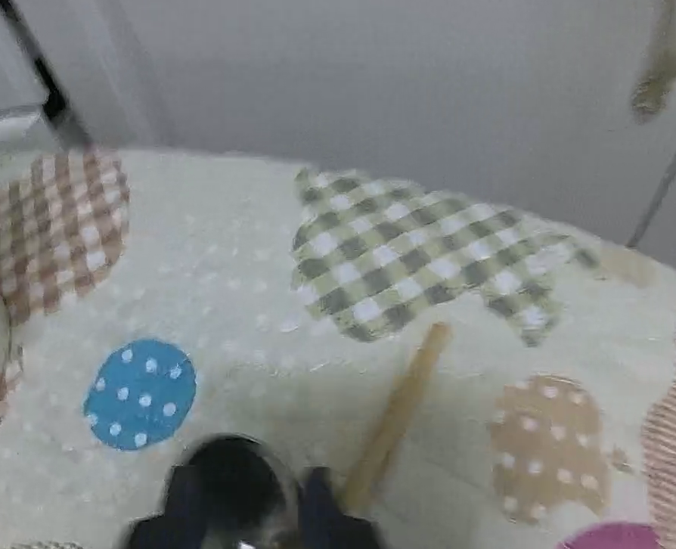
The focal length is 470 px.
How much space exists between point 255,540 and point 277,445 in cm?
3.6

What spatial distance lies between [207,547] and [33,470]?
0.259ft

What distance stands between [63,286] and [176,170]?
0.077 m

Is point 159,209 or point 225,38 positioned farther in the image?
point 225,38

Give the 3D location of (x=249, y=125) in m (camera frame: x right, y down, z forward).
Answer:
(-0.058, -0.106, 0.312)

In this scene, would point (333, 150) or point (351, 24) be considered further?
point (333, 150)

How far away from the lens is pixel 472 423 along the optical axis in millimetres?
136

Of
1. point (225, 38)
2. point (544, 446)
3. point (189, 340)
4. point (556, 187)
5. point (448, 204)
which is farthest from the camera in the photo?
point (556, 187)

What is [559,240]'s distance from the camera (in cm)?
17.8

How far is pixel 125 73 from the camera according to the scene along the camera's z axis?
0.291 m

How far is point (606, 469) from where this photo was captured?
12.5cm

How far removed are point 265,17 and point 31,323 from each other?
0.674 ft

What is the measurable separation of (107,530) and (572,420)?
0.509 ft

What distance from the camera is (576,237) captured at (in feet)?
0.590

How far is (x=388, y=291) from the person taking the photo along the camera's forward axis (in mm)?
165

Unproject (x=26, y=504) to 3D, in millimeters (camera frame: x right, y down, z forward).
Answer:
(-105, 76, 119)

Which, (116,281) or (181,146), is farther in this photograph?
(181,146)

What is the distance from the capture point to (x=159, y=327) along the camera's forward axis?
0.524 feet

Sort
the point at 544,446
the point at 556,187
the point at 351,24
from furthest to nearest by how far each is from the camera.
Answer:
the point at 556,187 > the point at 351,24 > the point at 544,446

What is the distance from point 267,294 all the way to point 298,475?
0.066 m

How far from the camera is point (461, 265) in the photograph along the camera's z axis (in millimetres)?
170

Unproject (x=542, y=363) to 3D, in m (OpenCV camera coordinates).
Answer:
(0.071, 0.027, 0.147)

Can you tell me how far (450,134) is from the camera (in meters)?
0.275
